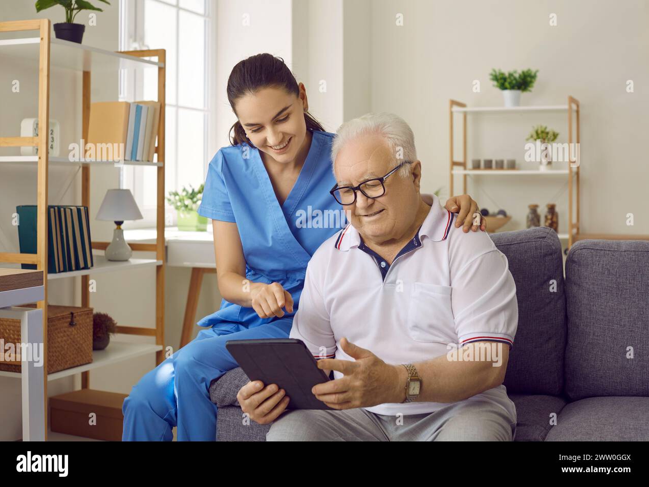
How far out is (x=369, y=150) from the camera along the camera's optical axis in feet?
4.77

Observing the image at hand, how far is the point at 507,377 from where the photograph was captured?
1.79m

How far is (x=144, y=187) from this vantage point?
357 centimetres

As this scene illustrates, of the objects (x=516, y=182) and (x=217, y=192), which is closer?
(x=217, y=192)

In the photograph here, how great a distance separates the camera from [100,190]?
2.96m

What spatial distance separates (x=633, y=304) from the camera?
1.69 m

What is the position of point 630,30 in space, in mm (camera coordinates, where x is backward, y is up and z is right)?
(-4155, 1282, 1846)

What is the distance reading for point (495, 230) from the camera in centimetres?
406

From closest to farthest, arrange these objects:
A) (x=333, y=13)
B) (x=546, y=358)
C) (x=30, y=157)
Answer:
(x=546, y=358)
(x=30, y=157)
(x=333, y=13)

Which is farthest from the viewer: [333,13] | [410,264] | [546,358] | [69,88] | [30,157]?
[333,13]

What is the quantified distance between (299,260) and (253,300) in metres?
0.35

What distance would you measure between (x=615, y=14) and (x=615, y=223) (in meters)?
1.27

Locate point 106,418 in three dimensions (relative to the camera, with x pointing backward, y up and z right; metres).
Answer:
(-2.60, -0.66, -0.82)

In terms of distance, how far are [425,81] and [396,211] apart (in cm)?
331

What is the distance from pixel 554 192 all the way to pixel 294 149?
2.99 meters

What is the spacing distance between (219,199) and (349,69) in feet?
8.54

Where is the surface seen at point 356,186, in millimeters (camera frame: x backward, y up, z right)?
(-1451, 121, 68)

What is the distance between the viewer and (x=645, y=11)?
412 centimetres

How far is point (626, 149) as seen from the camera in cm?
419

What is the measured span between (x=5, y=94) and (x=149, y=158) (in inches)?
21.9

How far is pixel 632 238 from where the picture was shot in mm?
4132

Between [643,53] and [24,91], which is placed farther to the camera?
[643,53]

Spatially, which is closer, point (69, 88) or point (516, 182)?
point (69, 88)
